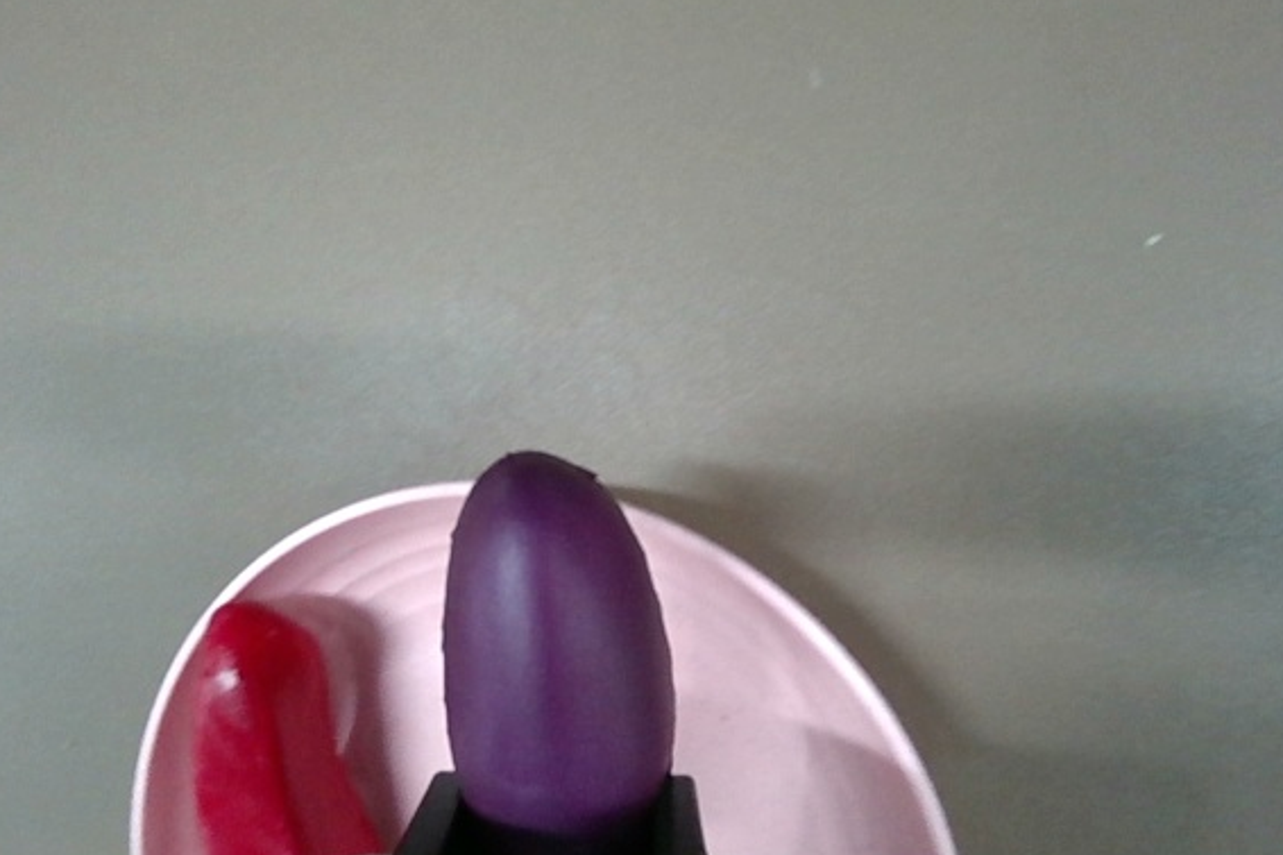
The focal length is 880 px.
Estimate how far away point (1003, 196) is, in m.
0.181
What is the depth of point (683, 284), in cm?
19.8
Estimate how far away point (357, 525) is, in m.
0.200
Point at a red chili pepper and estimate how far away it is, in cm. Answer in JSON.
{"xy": [279, 810], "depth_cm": 19.1}
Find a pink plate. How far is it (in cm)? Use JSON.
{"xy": [799, 756], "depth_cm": 19.4}
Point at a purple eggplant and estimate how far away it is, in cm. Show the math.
Position in the image: (556, 652)
Edges: (455, 756), (670, 762)
Size in pixels = sqrt((670 - 455)**2 + (762 - 756)**2) = 215 px
Physical size ~ 3.3 cm
Distance = focal length * physical size / size in pixels = 880 * 3.3 / 215 = 13.5 cm
